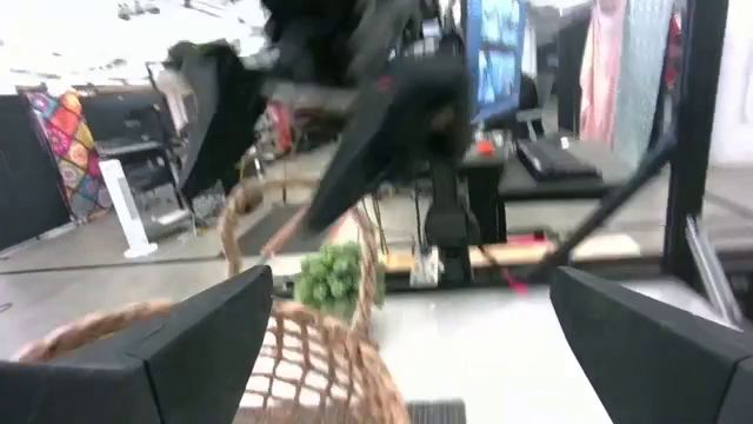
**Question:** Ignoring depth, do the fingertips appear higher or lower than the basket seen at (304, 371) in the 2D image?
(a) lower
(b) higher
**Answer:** b

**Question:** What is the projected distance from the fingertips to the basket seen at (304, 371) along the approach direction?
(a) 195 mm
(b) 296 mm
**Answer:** a

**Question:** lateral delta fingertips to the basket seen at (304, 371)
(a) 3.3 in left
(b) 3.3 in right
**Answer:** a

